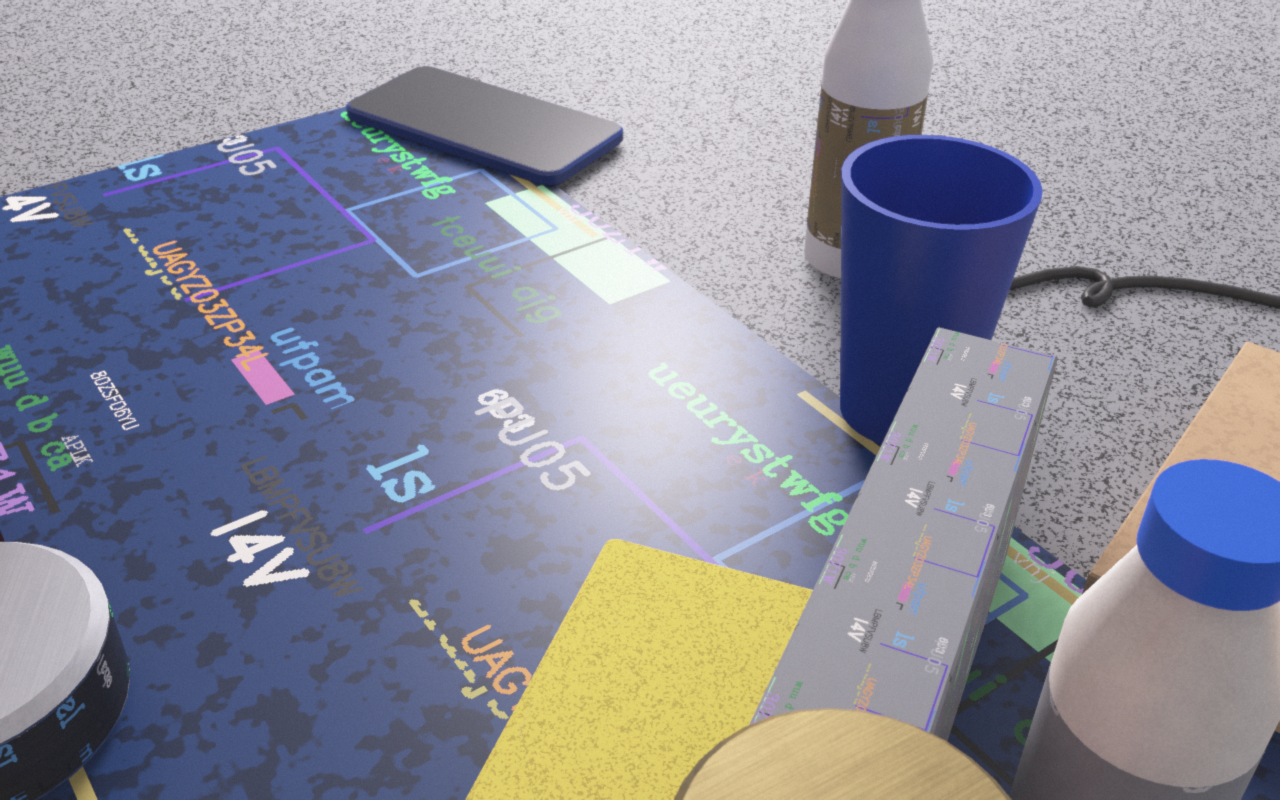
nearer item, the phone @ (x=487, y=124) vs the point at (x=663, y=640): the point at (x=663, y=640)
which nearer the point at (x=1217, y=731) vs the cup @ (x=922, y=259): the point at (x=1217, y=731)
the point at (x=450, y=652) z-depth: 406 mm
